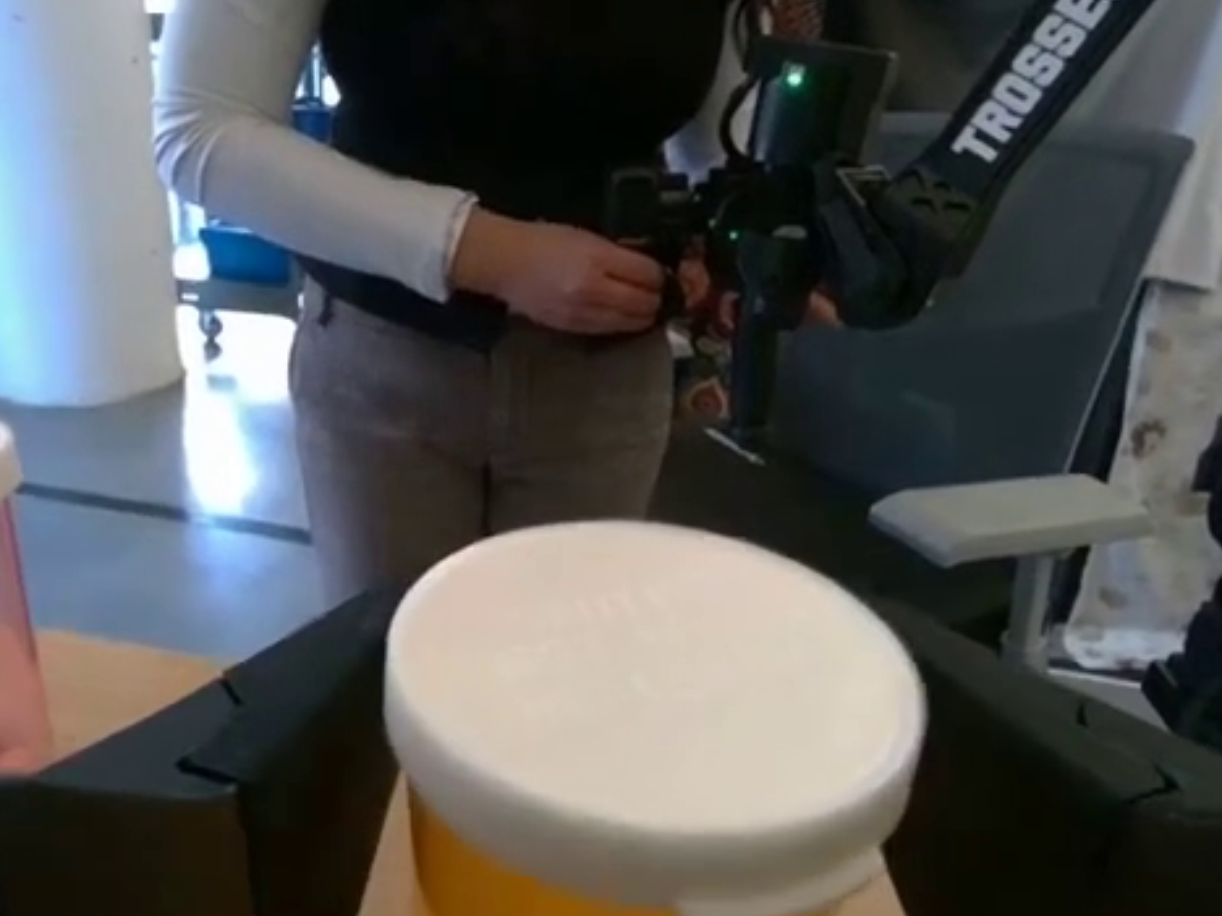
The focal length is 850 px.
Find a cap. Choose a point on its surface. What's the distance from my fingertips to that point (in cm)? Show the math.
Where the fingertips would meet: pixel (623, 623), depth ≈ 11.0 cm
Cap: pixel (655, 702), depth ≈ 7.5 cm
Forward = object depth - fingertip depth = 7.5 - 11.0 = -3.5 cm
Right of the fingertips ≈ 0.0 cm
Down from the fingertips ≈ 0.1 cm
Straight-line distance = √(forward² + right² + down²) = √((-3.5)² + 0.0² + 0.1²) = 3.5 cm
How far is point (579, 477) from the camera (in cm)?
64.7
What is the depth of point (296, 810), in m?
0.068
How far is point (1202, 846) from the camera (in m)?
0.051
